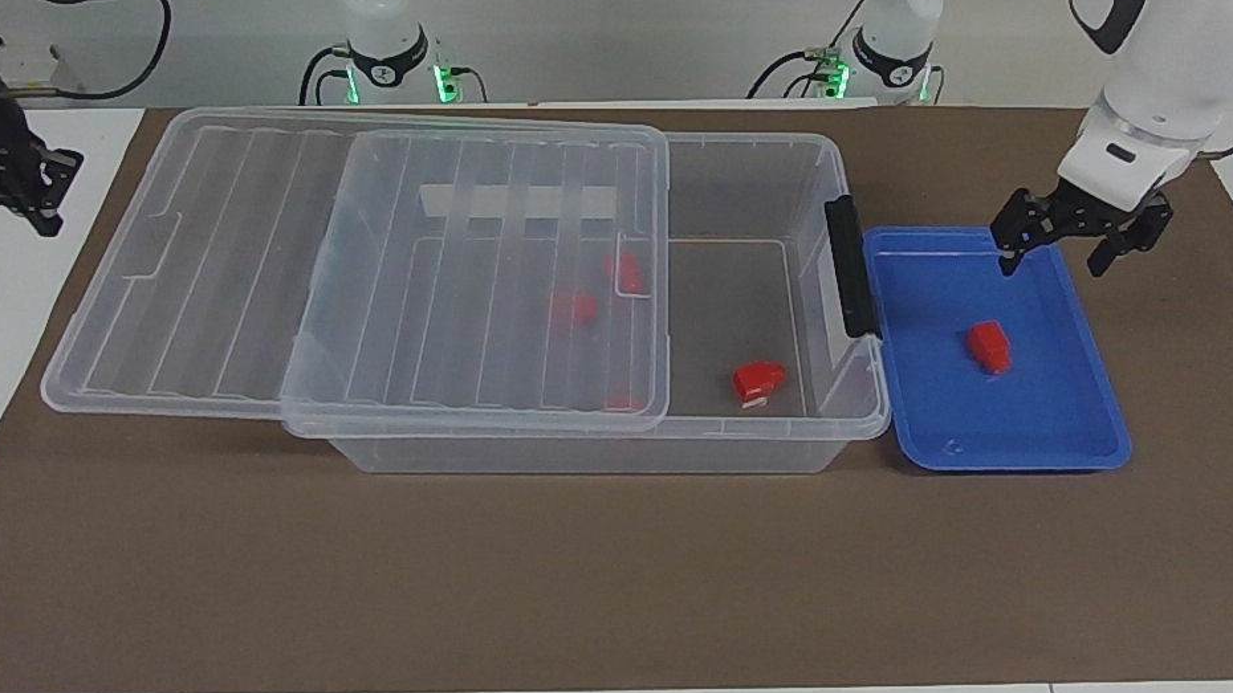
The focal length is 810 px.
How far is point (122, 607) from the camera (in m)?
0.815
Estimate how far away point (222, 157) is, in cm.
93.1
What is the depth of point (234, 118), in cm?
94.8
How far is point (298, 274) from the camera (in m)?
0.838
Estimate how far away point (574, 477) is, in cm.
90.4
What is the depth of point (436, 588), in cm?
83.5
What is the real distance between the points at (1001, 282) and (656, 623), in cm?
61.6
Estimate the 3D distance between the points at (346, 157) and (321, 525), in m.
0.409
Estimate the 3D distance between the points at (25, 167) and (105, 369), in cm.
19.4
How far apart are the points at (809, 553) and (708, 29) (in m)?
1.360
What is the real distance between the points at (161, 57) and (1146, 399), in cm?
205.2
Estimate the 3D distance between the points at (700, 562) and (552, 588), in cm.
15.7
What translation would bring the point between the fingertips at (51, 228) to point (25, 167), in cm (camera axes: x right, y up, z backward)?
3.5, 5.0, 7.9
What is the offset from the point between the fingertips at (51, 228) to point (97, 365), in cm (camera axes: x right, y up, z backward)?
5.8, -13.0, 2.0
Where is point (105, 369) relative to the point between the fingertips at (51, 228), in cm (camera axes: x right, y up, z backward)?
6.7, -13.3, 2.2
